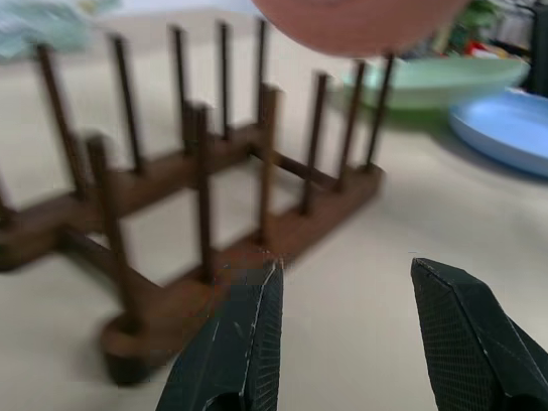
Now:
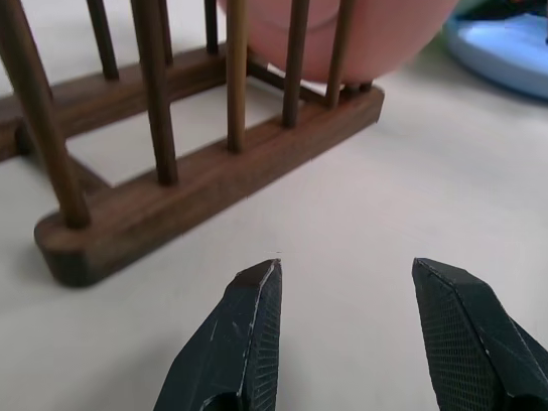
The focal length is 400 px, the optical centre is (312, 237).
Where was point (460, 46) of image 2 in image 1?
[461, 126]
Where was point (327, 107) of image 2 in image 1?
[339, 193]
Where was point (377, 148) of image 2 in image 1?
[385, 228]
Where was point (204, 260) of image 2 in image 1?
hidden
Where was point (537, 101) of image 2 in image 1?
[536, 175]
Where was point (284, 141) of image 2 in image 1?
[299, 229]
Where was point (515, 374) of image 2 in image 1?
on the gripper
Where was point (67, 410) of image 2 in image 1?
out of view
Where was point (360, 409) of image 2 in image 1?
out of view
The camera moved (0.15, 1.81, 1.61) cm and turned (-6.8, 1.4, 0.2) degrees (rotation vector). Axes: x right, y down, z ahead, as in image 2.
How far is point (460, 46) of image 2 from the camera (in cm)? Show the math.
Match in image 1: (461, 126)
Lens distortion: small
Corrected for the turn = (461, 126) rotated by (6.8, -1.4, -0.2) degrees = (455, 74)
Shift in y = 74 - 46 = 28 px
Pixels from centre = 74 - 237 = -163 px
Depth = (focal length * move down - pixels from centre * move ahead) / shift = (400 * 1.81 - (-163) * 1.61) / 28 = (724 - (-262.43)) / 28 = 986.43 / 28 = 35.2 cm
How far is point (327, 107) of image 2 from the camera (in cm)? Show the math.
Match in image 1: (339, 193)
Lens distortion: small
Corrected for the turn = (339, 193) rotated by (6.8, -1.4, -0.2) degrees = (329, 144)
Shift in y = 144 - 107 = 37 px
Pixels from centre = 144 - 237 = -93 px
Depth = (focal length * move down - pixels from centre * move ahead) / shift = (400 * 1.81 - (-93) * 1.61) / 37 = (724 - (-149.73)) / 37 = 873.73 / 37 = 23.6 cm
